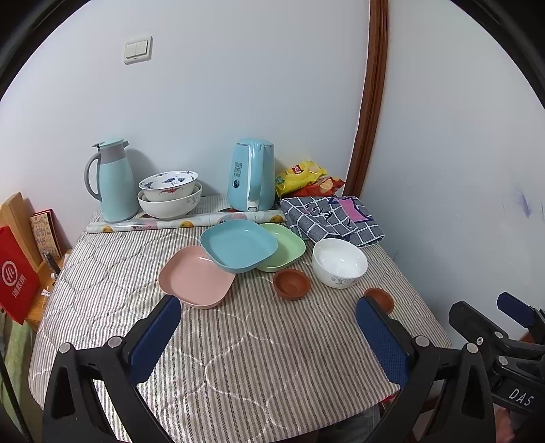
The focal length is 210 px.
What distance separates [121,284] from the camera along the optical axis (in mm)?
352

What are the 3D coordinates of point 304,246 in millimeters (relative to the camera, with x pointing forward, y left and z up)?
(472, -79, -22)

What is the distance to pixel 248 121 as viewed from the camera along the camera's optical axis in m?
0.59

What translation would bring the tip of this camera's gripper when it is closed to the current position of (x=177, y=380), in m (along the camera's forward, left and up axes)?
(0.102, 0.134, -0.177)

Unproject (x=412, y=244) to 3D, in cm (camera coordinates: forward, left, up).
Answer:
(55.9, -45.9, -2.6)

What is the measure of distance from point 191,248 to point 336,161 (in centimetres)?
62.6

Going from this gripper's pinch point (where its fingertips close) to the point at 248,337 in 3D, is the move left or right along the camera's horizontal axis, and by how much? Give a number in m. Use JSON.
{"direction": "left", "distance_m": 0.034}

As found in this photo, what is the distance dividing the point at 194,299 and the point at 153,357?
30.4 centimetres

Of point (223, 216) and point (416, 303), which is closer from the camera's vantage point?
point (416, 303)

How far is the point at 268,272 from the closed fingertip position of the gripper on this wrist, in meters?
0.29

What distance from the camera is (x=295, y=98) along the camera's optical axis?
580 millimetres

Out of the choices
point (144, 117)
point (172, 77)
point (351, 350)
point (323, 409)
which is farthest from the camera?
point (144, 117)

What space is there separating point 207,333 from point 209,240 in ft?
0.65

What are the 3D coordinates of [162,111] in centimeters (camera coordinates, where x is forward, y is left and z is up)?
(49.6, 32.7, 38.4)

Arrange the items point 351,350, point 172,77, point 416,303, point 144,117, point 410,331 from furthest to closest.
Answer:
point 144,117
point 172,77
point 416,303
point 410,331
point 351,350

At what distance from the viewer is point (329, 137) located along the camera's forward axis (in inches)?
27.09

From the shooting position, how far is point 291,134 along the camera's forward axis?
2.143 ft

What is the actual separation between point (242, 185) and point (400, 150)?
529mm

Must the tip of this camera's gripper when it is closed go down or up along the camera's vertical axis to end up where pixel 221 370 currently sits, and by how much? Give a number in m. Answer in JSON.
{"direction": "down", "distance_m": 0.164}

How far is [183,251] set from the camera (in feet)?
1.38

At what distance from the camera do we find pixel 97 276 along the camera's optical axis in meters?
0.35

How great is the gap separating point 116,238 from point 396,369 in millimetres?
616

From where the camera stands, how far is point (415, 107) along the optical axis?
43.9cm

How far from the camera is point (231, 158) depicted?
0.65 meters

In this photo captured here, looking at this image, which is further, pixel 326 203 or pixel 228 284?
pixel 326 203

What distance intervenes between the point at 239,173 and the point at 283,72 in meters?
0.38

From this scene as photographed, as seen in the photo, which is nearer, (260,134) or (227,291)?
(227,291)
